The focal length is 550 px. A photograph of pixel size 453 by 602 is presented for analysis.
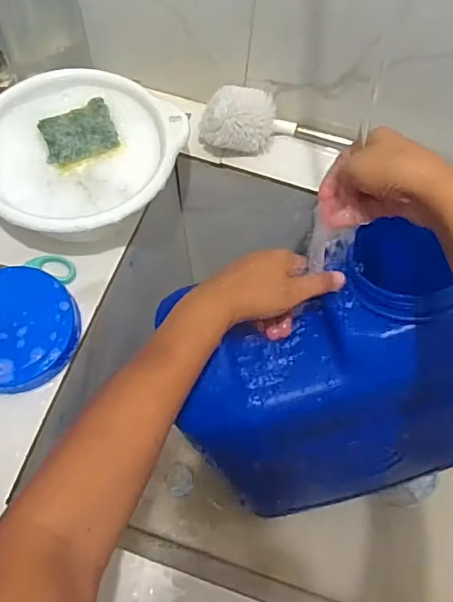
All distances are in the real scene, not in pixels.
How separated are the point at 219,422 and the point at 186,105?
390 mm

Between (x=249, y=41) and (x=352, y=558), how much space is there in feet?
2.487

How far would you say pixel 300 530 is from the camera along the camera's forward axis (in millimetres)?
870

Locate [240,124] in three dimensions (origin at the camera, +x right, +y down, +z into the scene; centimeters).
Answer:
(1.6, -19.6, 59.0)

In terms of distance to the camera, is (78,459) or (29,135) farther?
(29,135)

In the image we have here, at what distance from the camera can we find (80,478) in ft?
1.101

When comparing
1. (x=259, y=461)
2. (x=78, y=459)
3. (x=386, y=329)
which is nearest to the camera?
(x=78, y=459)

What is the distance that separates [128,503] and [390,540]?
0.669 m

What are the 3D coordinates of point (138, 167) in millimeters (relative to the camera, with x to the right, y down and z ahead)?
(-92, -139, 555)

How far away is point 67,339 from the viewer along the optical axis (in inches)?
20.15

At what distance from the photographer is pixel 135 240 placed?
2.013 feet

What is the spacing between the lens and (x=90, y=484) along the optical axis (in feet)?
1.109

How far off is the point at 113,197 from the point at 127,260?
0.088 meters

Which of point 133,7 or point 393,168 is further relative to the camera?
point 133,7

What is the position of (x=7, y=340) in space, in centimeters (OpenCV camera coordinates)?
(-20.5, 3.7, 50.8)

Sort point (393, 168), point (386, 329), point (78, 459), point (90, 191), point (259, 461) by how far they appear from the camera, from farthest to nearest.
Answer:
point (259, 461)
point (90, 191)
point (386, 329)
point (393, 168)
point (78, 459)

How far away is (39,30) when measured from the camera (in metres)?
0.581

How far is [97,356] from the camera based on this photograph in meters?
0.587

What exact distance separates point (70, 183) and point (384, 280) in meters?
0.363

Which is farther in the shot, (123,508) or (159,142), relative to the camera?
(159,142)

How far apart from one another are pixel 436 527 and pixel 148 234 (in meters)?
0.652

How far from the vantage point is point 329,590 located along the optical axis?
33.59 inches

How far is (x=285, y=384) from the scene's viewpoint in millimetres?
522
